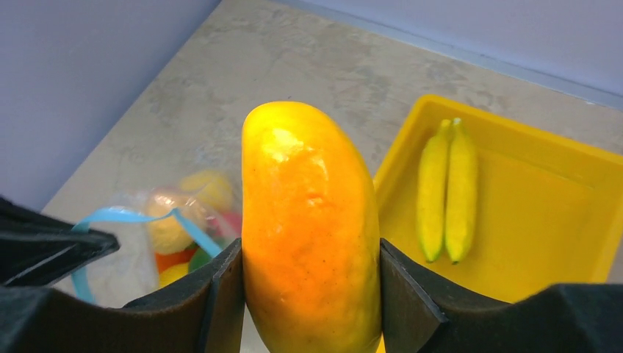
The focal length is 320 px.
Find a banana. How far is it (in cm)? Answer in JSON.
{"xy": [433, 159], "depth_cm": 40.5}
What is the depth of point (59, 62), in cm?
52.7
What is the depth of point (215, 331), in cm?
7.6
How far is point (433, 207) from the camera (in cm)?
38.8
